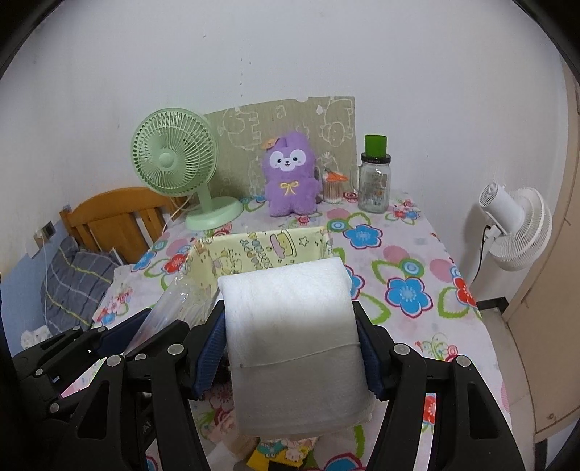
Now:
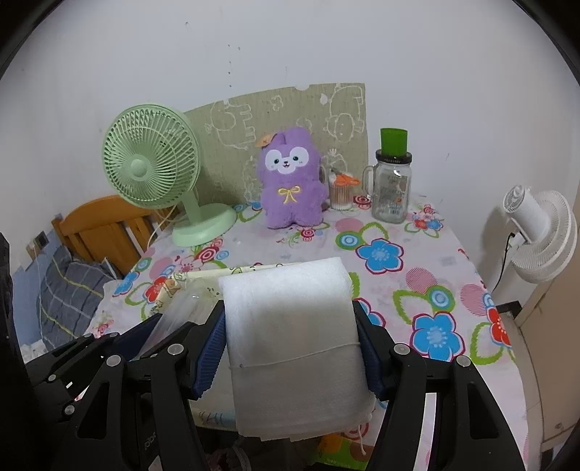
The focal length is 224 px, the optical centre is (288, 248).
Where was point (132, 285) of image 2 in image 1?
[151, 261]
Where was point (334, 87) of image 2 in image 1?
[329, 99]
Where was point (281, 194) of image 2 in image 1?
[283, 188]
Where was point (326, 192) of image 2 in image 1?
[320, 187]
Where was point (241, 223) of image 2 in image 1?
[247, 212]
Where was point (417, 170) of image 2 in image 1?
[400, 170]
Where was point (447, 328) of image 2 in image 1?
[416, 288]
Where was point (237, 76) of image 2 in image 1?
[247, 88]
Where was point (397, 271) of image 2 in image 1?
[376, 247]
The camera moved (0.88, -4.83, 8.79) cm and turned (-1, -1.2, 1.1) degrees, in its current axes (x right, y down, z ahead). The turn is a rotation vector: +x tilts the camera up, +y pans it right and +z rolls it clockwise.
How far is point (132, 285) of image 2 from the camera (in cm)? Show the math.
Same point in image 1: (151, 261)
Lens distortion: too large to triangulate
Depth ≈ 38.8 cm
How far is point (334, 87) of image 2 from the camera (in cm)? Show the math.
Same point in image 1: (329, 99)
Lens distortion: too large to triangulate
Depth ≈ 39.1 cm
